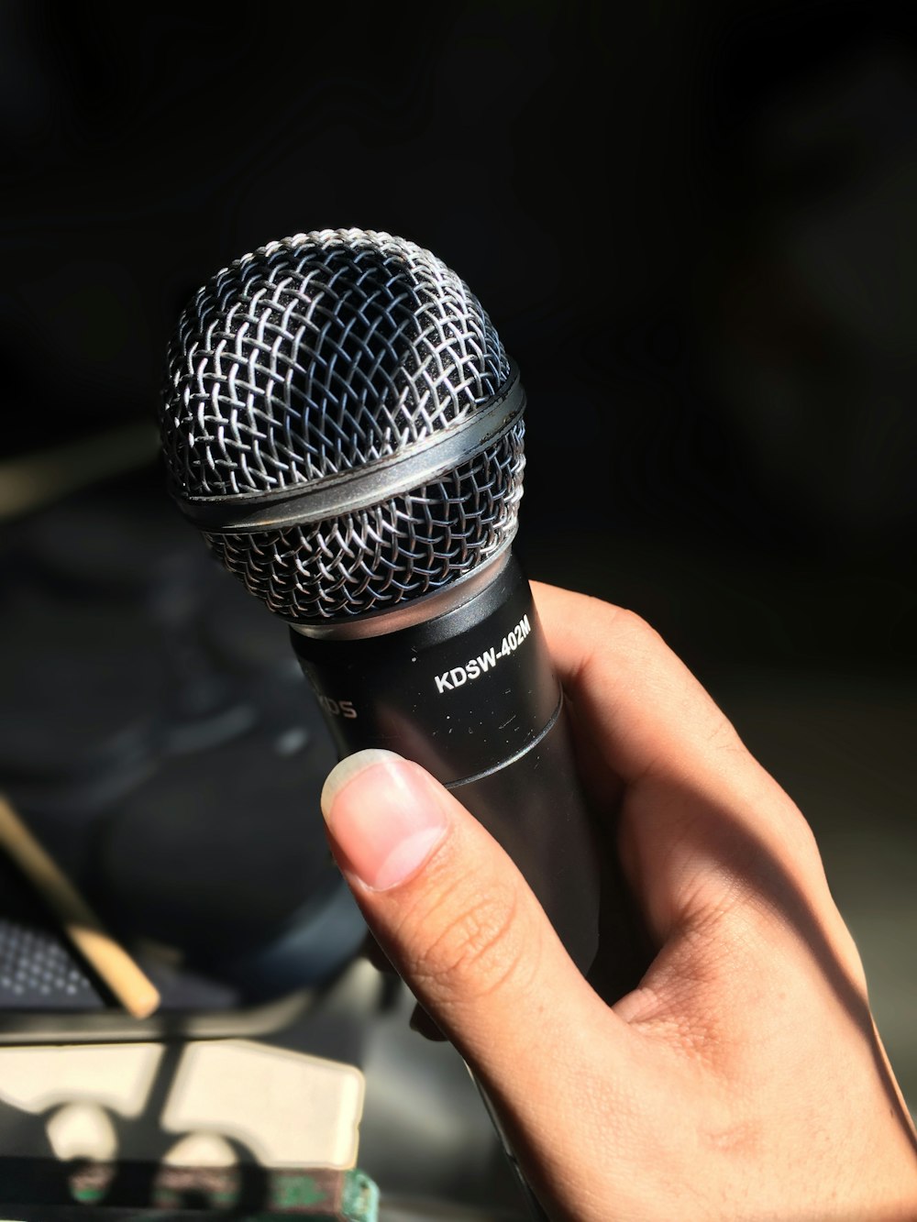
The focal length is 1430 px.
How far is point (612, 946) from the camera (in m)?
0.296
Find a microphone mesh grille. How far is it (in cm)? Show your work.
Location: (340, 410)
Edges: (281, 241), (403, 600)
Apparent span = √((403 - 281)² + (600 - 241)²) = 379 px
Actual span ≈ 5.5 cm
Depth = focal length · actual span / apparent span = 1430 · 5.5 / 379 = 20.8 cm
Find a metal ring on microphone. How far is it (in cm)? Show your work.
Location: (362, 477)
Edges: (205, 531), (524, 408)
Apparent span = √((524 - 205)² + (531 - 408)²) = 342 px
Actual span ≈ 4.8 cm
Depth = focal length · actual span / apparent span = 1430 · 4.8 / 342 = 20.1 cm
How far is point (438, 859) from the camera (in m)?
0.221
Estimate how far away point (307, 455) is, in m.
0.200
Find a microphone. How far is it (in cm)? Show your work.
Location: (387, 528)
Edges: (264, 247), (589, 968)
Apparent span = √((589 - 264)² + (968 - 247)²) = 791 px
Actual span ≈ 11.6 cm
Depth = focal length · actual span / apparent span = 1430 · 11.6 / 791 = 21.0 cm
